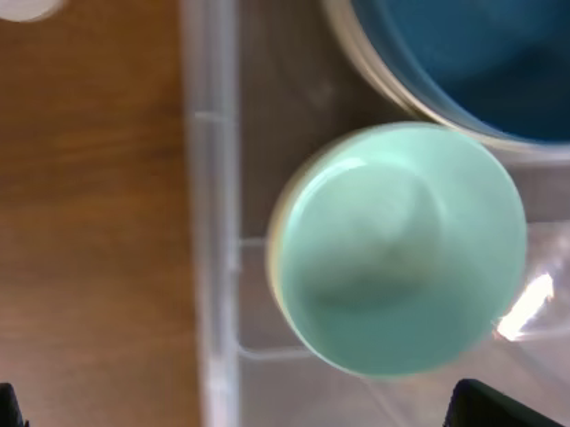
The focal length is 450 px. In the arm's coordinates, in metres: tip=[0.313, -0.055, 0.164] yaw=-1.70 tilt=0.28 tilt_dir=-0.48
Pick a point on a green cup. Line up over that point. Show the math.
Green cup: pixel (396, 239)
Spot straight below the gripper: (209, 249)
Error right in the image ≈ 0.104 m
Error up in the image ≈ 0.010 m
Image right, in the arm's axes = (cos(yaw), sin(yaw)) = (cos(-1.70), sin(-1.70)) = (-0.129, -0.992)
Image up, in the arm's axes = (-sin(yaw), cos(yaw)) = (0.992, -0.129)
Move = error right × image right + error up × image up = 0.104 × (-0.129, -0.992) + 0.010 × (0.992, -0.129) = (-0.003, -0.104) m
Goal = tip + move = (0.313, -0.055) + (-0.003, -0.104) = (0.310, -0.159) m
Length of the move = √((-0.003)² + (-0.104)²) = 0.104 m
Already lined up (within 0.02 m)? 0.104 ≥ 0.02, so no
